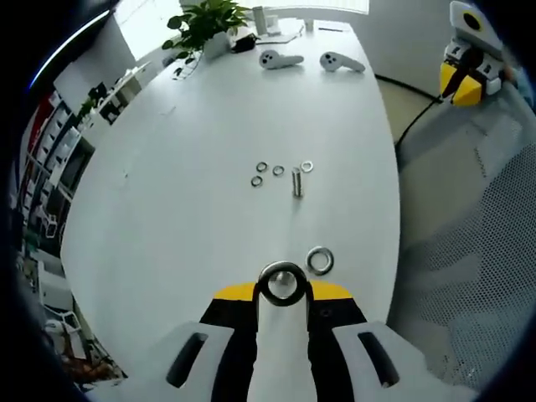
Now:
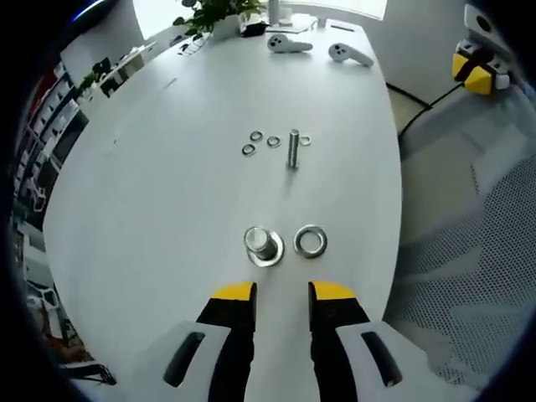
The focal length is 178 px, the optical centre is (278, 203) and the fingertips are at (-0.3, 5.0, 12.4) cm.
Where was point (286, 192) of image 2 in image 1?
[294, 218]
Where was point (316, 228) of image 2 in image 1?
[324, 249]
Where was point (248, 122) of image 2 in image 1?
[251, 149]
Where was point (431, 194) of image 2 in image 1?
[428, 202]
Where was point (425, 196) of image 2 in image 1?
[422, 204]
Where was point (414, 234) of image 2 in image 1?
[414, 239]
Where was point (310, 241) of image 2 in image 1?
[319, 260]
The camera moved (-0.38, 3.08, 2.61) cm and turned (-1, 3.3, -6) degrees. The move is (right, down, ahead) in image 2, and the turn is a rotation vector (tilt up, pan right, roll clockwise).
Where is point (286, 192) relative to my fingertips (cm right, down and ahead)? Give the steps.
Match in image 1: (294, 218)
Lens distortion: small
Corrected for the turn = (294, 218) rotated by (1, -3.3, 6) degrees = (282, 216)
Parallax in y = 216 − 192 = 24 px
Pixels from centre = 216 − 203 = 13 px
Depth = (focal length × move down − pixels from centre × move ahead) / parallax = (178 × 3.08 − 13 × 2.61) / 24 = (548.24 − 33.93) / 24 = 514.31 / 24 = 21.4 cm
Right of the camera = (x − centre x) × depth / focal length = (286 − 278) × 21.4 / 178 = 1.0 cm
Down from the camera = (y − centre y) × depth / focal length = (192 − 203) × 21.4 / 178 = -1.3 cm
From the fingertips = (right, down, depth) − fingertips = (1.0, -1.3, 21.4) − (-0.3, 5.0, 12.4) = (1.3, -6.3, 9.0) cm
If I closed now, would that point be between the fingertips? no
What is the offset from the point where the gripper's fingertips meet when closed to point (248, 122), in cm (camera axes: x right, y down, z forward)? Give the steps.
Match in image 1: (251, 149)
Lens distortion: too large to triangulate
Depth ≈ 25.6 cm
Right of the camera ≈ -4.8 cm
Down from the camera ≈ -12.8 cm
From the fingertips = (right, down, depth) − fingertips = (-4.8, -12.8, 25.6) − (-0.3, 5.0, 12.4) = (-4.5, -17.8, 13.2) cm
If I closed now, would that point be between the fingertips? no
